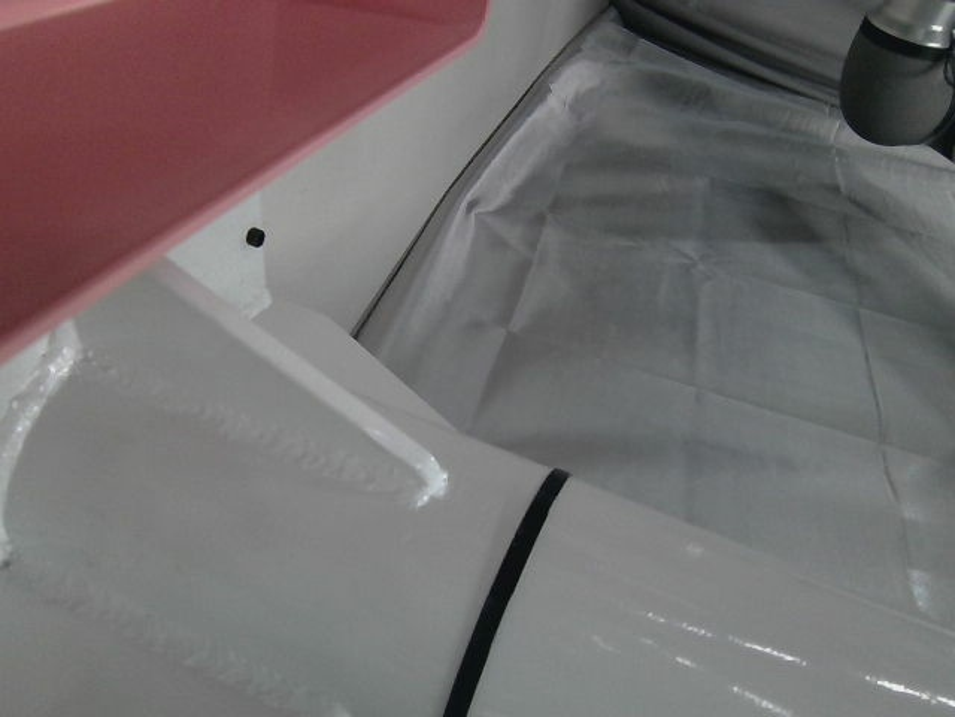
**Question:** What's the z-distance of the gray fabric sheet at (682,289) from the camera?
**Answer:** The gray fabric sheet at (682,289) is at a depth of 72.9 cm.

